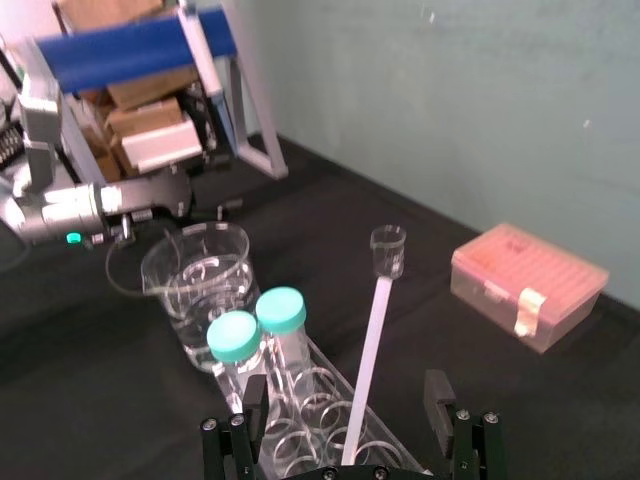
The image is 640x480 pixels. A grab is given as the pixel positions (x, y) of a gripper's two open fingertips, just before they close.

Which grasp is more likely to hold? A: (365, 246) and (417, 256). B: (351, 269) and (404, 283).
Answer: A

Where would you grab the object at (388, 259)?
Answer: [[363, 257], [414, 256]]

